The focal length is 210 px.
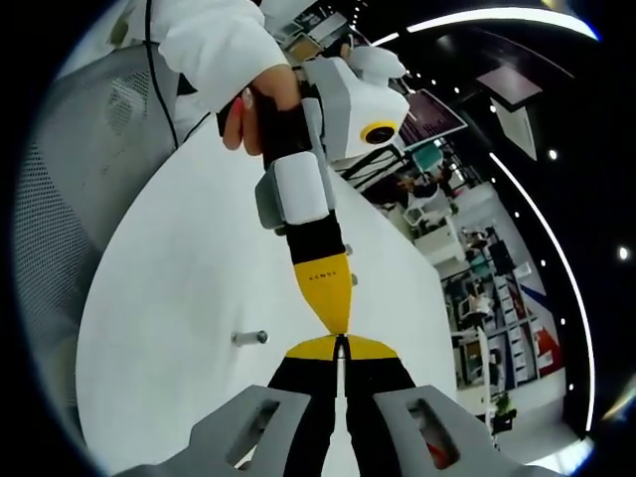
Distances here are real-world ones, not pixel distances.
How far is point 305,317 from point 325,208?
0.812 feet

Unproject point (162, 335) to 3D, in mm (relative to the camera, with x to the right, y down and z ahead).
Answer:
(-170, 93, 146)

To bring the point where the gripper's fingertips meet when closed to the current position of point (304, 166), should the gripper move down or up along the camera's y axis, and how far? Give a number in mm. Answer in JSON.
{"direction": "up", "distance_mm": 95}

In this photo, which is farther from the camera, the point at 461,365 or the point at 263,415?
the point at 461,365

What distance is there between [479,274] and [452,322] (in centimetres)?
109.0

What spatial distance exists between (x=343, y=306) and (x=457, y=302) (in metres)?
4.49

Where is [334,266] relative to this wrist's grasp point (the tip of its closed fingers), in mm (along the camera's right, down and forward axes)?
(-2, -51, -26)

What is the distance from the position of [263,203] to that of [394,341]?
468mm

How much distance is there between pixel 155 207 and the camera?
188 mm

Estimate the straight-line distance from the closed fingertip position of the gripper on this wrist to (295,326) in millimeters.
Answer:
173

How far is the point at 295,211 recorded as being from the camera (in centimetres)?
8.9

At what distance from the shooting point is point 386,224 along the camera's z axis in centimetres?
71.6

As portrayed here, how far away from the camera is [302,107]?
0.305 ft

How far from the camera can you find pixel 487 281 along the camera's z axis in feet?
14.15

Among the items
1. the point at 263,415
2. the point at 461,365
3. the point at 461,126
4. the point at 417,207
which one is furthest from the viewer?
the point at 461,365

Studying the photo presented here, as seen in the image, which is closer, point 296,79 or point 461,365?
point 296,79

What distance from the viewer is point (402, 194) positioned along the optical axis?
2.37 m

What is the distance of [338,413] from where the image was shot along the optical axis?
24.9cm

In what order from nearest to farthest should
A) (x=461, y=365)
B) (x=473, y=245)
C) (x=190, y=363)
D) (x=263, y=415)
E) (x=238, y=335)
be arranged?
(x=263, y=415)
(x=190, y=363)
(x=238, y=335)
(x=461, y=365)
(x=473, y=245)

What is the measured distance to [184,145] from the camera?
0.24 m

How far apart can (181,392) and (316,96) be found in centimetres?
27.4

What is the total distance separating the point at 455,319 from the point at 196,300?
442.5 cm

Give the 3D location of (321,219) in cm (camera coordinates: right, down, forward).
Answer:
(-0.5, -1.1, 9.8)

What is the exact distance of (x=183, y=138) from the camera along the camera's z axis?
25.6 cm

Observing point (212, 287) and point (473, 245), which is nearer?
point (212, 287)

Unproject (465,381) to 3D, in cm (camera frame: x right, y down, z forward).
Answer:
(259.0, 265.5, 278.8)

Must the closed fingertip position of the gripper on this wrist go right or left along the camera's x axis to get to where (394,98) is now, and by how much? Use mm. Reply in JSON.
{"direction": "right", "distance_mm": 36}
